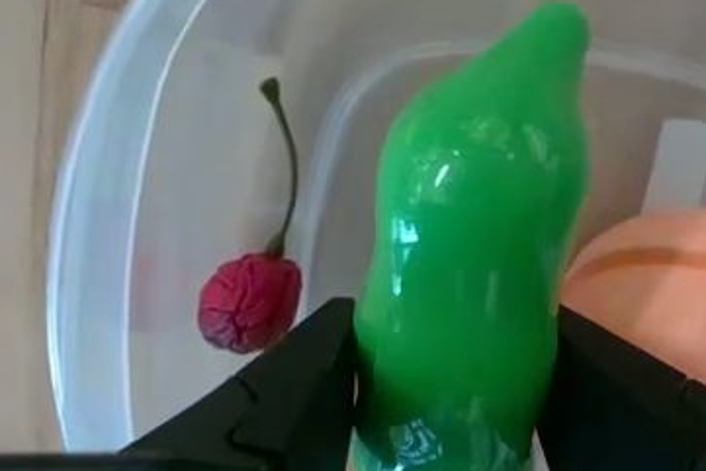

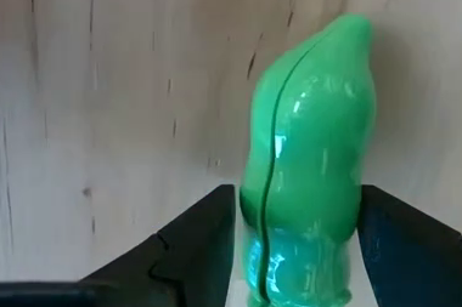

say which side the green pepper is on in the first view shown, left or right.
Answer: Right.
